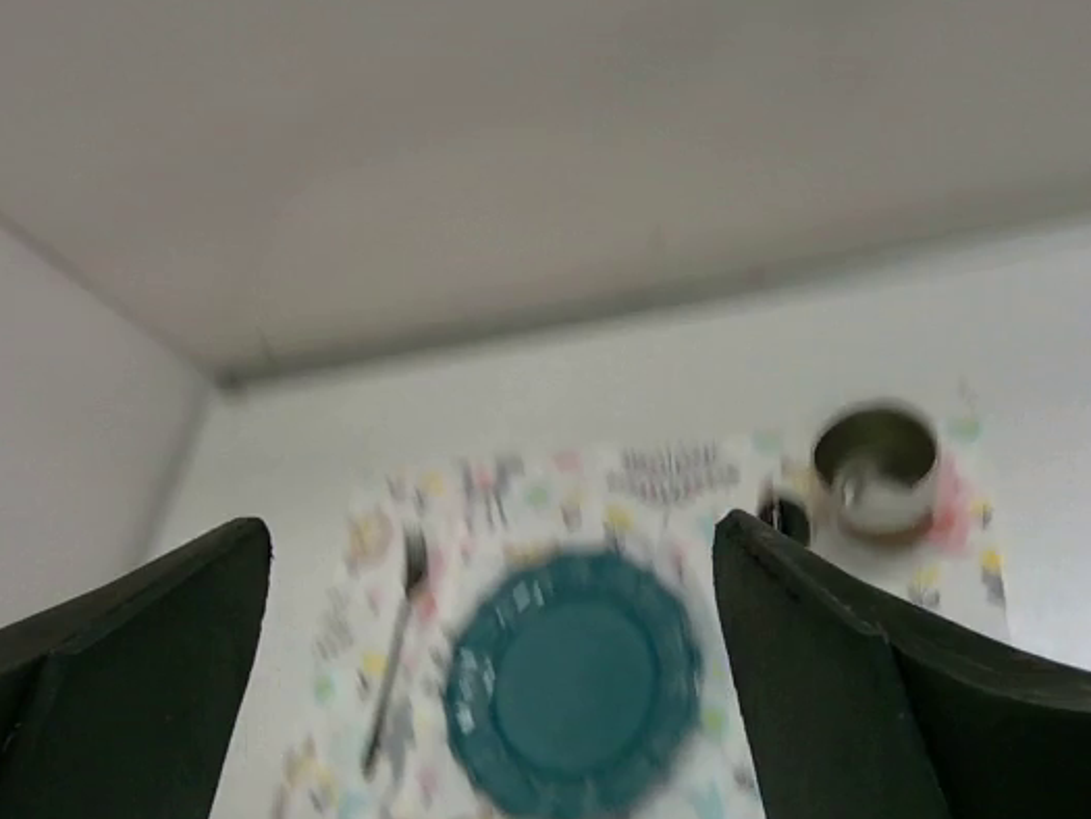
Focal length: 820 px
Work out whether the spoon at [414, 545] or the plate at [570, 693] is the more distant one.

The spoon.

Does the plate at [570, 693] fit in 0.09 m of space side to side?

No.

